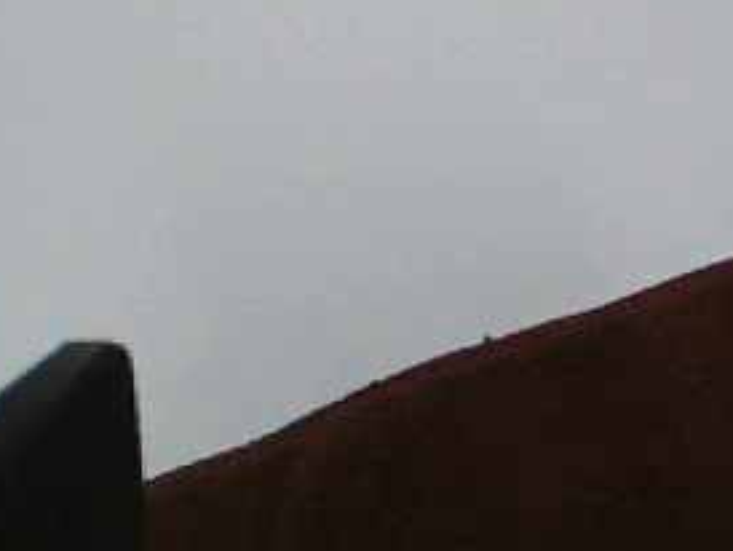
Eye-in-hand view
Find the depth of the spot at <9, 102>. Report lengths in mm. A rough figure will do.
301 millimeters
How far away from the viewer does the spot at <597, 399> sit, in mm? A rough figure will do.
230 millimeters
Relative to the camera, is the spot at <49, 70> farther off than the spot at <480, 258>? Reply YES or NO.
YES
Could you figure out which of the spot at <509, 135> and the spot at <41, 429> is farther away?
the spot at <509, 135>
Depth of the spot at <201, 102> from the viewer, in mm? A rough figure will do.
291 millimeters
